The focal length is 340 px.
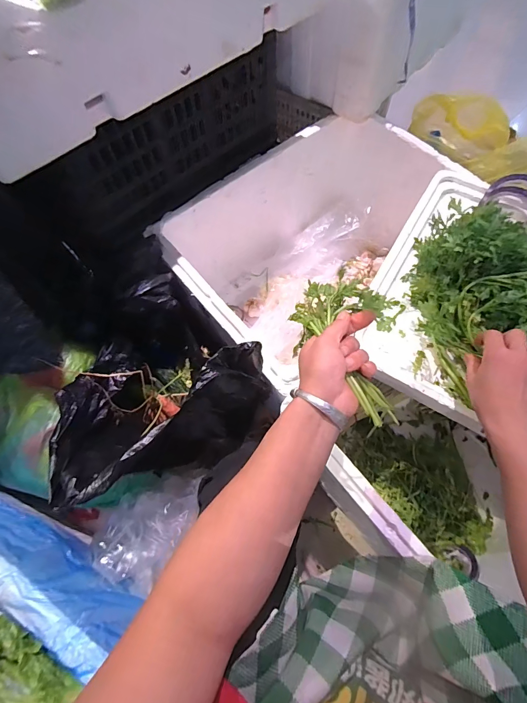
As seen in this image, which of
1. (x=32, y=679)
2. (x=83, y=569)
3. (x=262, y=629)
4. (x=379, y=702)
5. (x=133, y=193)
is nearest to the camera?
(x=262, y=629)

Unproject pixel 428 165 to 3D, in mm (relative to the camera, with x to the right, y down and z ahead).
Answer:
(338, -380, 699)

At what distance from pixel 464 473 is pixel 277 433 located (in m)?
0.580

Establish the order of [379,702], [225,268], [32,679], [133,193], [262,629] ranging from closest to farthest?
[262,629] < [379,702] < [32,679] < [133,193] < [225,268]

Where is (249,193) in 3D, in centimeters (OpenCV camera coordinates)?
(-3.0, -34.6, 75.0)

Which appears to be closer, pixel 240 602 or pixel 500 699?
pixel 240 602

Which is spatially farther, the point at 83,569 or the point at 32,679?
the point at 83,569

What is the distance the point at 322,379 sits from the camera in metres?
0.301

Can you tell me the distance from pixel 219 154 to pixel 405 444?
28.03 inches

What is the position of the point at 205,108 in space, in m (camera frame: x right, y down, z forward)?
(-0.102, -0.429, 0.602)

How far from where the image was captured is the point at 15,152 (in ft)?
1.262

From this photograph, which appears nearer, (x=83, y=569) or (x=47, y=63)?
(x=47, y=63)

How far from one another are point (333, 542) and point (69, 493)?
52.4cm

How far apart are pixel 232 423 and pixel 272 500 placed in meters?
0.314

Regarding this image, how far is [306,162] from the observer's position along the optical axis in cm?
79.5

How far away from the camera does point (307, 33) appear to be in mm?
659

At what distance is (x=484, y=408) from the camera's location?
1.277 ft

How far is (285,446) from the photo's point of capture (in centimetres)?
29.7

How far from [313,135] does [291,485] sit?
2.452 ft

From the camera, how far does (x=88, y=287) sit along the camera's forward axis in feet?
2.162

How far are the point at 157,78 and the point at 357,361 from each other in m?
0.442

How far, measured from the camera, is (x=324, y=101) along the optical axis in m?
0.737

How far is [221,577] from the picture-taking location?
0.840 feet
